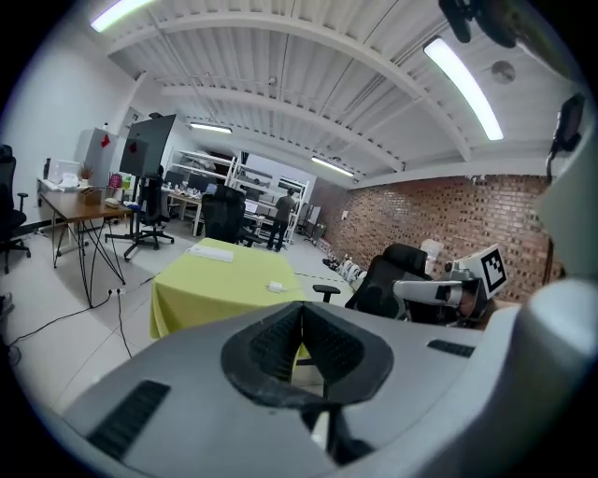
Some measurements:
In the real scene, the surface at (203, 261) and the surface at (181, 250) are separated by 1.88 metres, point to point.
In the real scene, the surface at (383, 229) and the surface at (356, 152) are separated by 1.91 metres, point to point.
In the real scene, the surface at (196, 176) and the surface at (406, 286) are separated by 4.10 metres, point to point.
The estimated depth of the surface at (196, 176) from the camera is 2.88 metres.
